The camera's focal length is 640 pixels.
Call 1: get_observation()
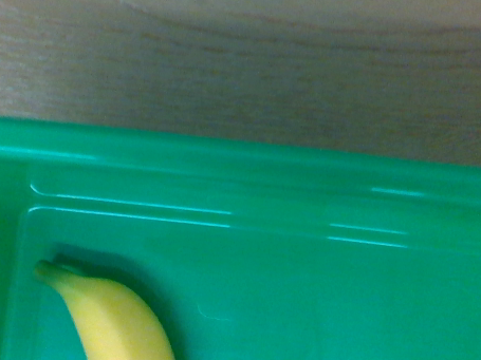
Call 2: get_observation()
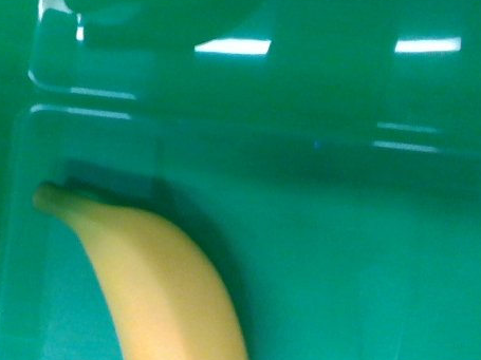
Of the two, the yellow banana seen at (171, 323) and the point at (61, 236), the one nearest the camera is the yellow banana seen at (171, 323).
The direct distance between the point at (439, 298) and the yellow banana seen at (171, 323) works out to 3.7 in.
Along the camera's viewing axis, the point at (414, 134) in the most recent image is 8.5 in out.
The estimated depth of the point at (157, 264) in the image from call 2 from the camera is 7.6 in.
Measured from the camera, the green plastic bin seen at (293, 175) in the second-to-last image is 7.5 in away.
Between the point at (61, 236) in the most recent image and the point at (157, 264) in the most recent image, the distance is 1.9 in.
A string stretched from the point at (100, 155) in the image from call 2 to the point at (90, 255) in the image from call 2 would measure 1.5 in.
